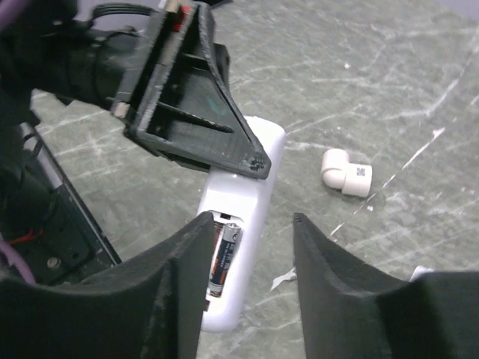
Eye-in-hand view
Question: If the gripper moves 30 centimetres in the direction it points, is it still short of the white pipe fitting @ (347,176), or not?
Answer: No

Question: Would you need to slide right to line up with the white pipe fitting @ (347,176)?
Answer: Yes

Question: left or right for the screw @ (54,261)
Answer: Left

